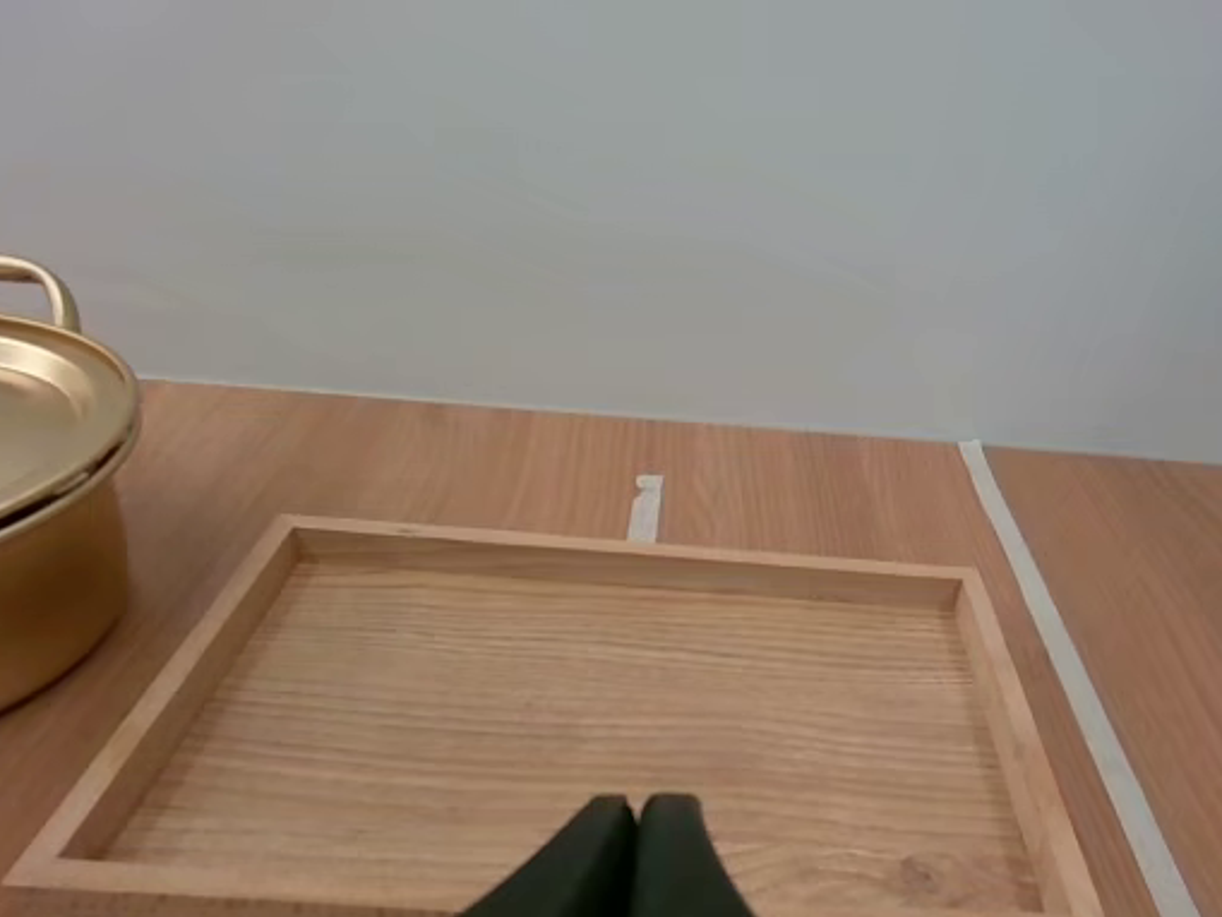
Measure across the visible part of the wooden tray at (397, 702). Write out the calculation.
Real size ≈ 26.3 cm
Edges: (119, 729), (1052, 780)
Size in pixels = √((1052 - 119)² + (780 - 729)²) = 934 px
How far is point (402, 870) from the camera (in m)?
0.245
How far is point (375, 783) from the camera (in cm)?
26.8
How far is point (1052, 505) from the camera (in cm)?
45.8
